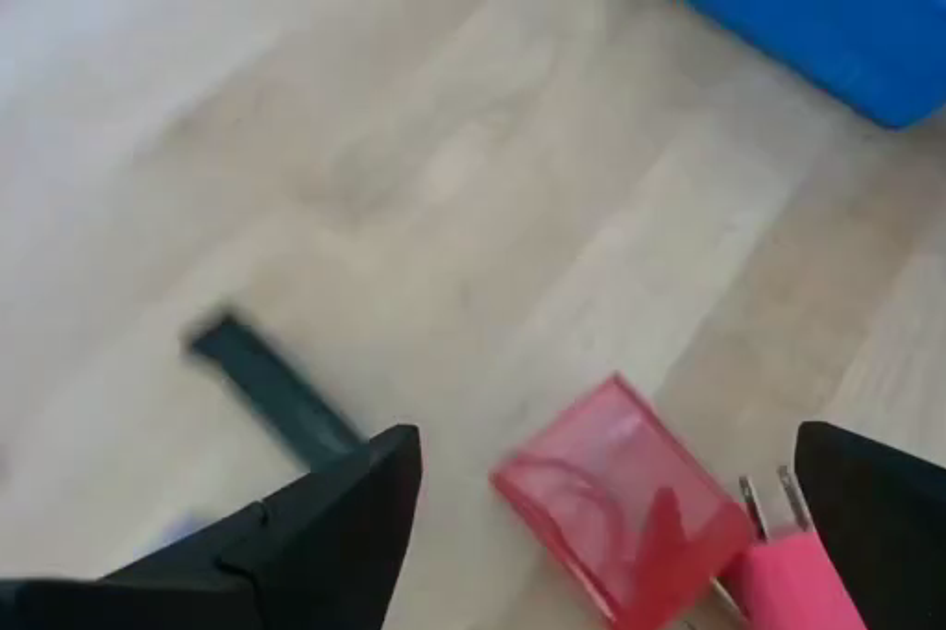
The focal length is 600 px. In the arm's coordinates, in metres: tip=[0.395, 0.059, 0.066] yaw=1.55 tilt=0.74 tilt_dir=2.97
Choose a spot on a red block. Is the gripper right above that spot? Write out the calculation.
Red block: at (616, 508)
Going straight down, the gripper lands at: (567, 480)
Gap right in the image ≈ 0.012 m
Gap up in the image ≈ -0.008 m
Image right, in the arm's axes = (cos(yaw), sin(yaw)) = (cos(1.55), sin(1.55)) = (0.021, 1.000)
Image up, in the arm's axes = (-sin(yaw), cos(yaw)) = (-1.000, 0.021)
Move = gap right × image right + gap up × image up = 0.012 × (0.021, 1.000) + (-0.008) × (-1.000, 0.021) = (0.008, 0.012) m
Target = tip + move = (0.395, 0.059) + (0.008, 0.012) = (0.403, 0.071) m
Distance to move = √(0.008² + 0.012²) = 0.014 m
Lined up (within 0.02 m)? 0.014 < 0.02, so yes
